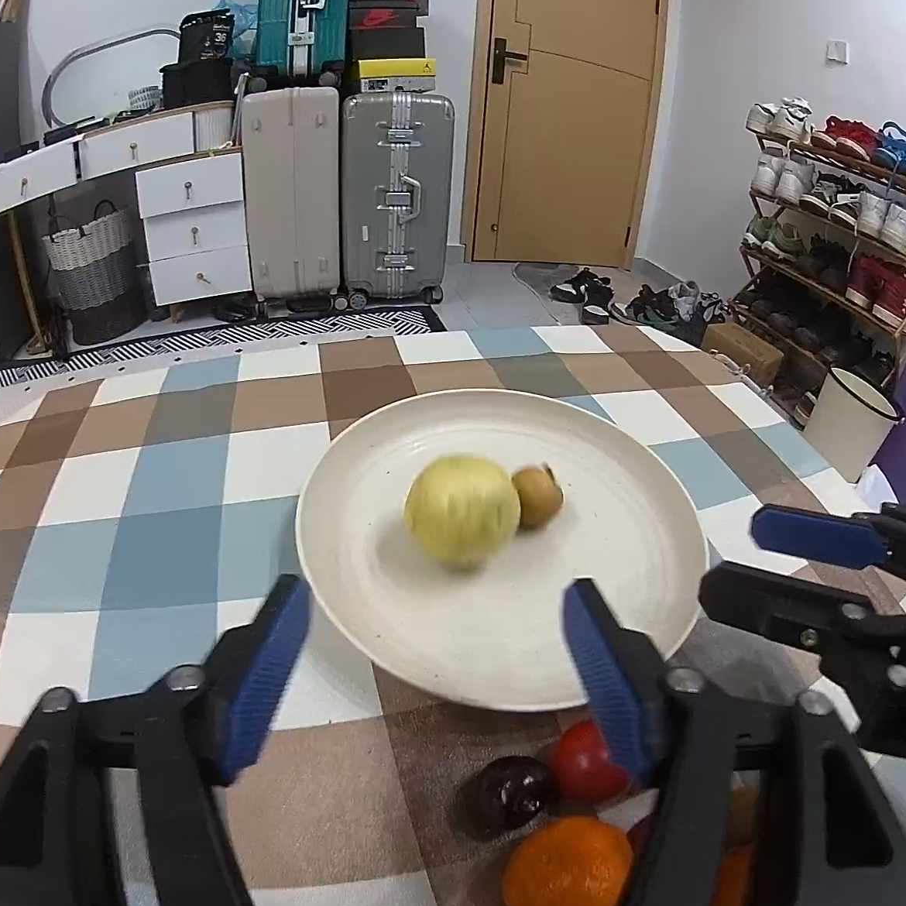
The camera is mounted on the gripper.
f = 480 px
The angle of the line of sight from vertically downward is 50 degrees.
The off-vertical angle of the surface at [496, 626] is 89 degrees.
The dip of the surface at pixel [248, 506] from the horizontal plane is 0 degrees.
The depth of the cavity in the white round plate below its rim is 23 millimetres.
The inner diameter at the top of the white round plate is 187 millimetres.
